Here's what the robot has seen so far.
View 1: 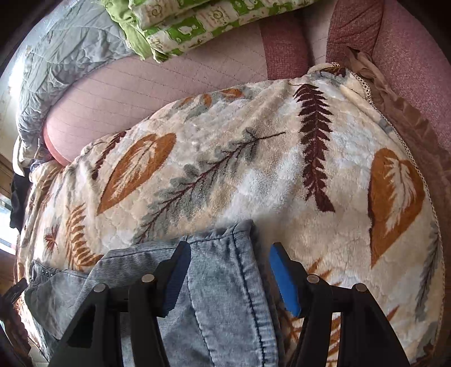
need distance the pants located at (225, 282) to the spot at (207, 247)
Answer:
Approximately 35 mm.
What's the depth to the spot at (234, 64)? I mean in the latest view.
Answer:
About 246 mm.
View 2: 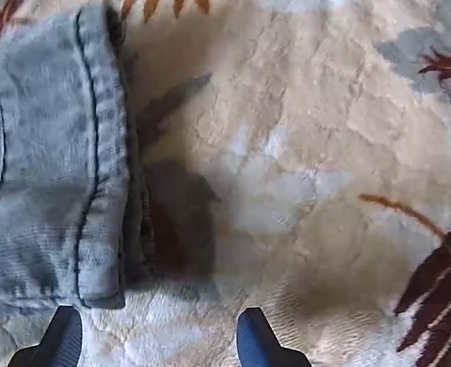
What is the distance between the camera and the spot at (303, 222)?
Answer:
151 mm or so.
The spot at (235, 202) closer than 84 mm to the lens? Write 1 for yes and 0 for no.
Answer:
0
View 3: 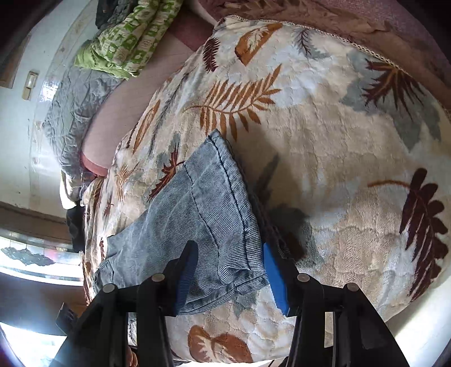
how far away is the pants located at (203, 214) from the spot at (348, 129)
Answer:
About 176 mm.
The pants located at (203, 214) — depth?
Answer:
Close to 192 mm.
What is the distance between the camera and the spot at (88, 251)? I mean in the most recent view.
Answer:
Depth: 586 mm.
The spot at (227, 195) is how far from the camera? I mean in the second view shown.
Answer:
About 159 mm from the camera.
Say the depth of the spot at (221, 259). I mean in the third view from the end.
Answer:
That's 137 mm.
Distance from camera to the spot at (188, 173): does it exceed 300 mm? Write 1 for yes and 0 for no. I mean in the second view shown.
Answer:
0
